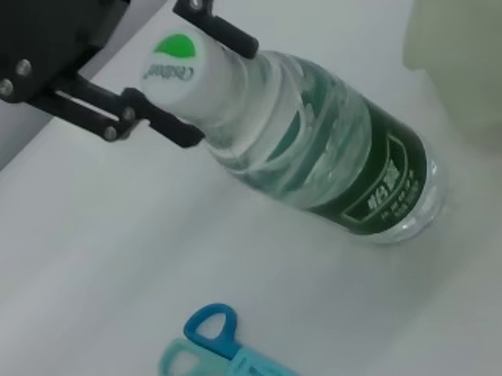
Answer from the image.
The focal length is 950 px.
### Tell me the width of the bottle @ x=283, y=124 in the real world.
It's about 5.8 cm across.

